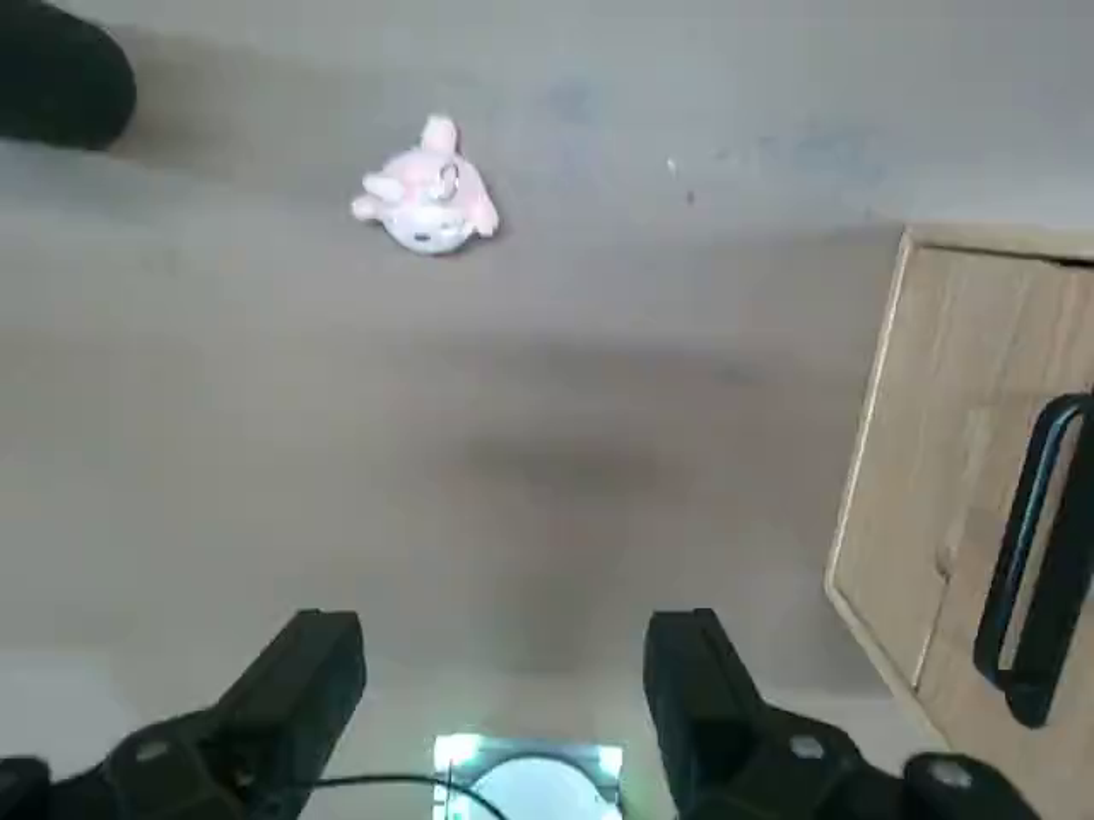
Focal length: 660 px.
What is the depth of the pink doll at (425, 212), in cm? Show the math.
Real size ~ 7.7 cm
Edges: (397, 154), (445, 253)
Size in the image = sqrt((445 - 397)**2 + (253 - 154)**2) = 110 px
Distance = focal length * real size / size in the image = 660 * 7.7 / 110 = 46.2 cm
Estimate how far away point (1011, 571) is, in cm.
33.9
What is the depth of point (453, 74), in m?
0.502
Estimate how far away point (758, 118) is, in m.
0.510
